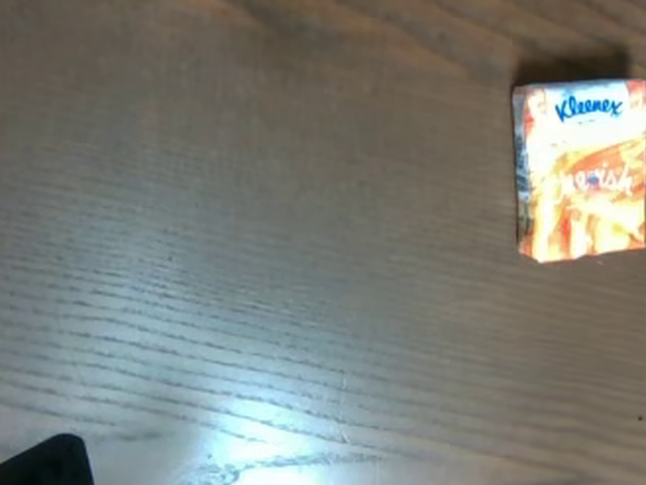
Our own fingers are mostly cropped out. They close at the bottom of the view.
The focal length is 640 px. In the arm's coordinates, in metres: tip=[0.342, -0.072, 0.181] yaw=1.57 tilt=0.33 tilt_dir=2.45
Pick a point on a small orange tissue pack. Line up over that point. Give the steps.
Small orange tissue pack: at (580, 120)
Going straight down, the gripper lands at: (294, 238)
Offset right in the image: about 0.114 m
Offset up in the image: about 0.052 m
Image right, in the arm's axes = (cos(yaw), sin(yaw)) = (cos(1.57), sin(1.57)) = (0.001, 1.000)
Image up, in the arm's axes = (-sin(yaw), cos(yaw)) = (-1.000, 0.001)
Move = offset right * image right + offset up * image up = 0.114 * (0.001, 1.000) + 0.052 * (-1.000, 0.001) = (-0.052, 0.114) m
New position = tip + move = (0.342, -0.072) + (-0.052, 0.114) = (0.290, 0.042) m
Distance to move = sqrt((-0.052)^2 + 0.114^2) = 0.125 m
Lined up before the move (within 0.02 m)? 0.125 >= 0.02, so no
